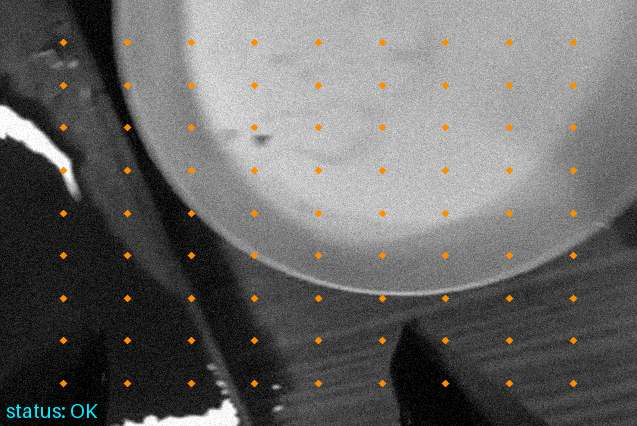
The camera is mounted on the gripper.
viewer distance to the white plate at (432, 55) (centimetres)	20.3
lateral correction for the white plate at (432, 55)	right
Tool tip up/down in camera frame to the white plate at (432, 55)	up
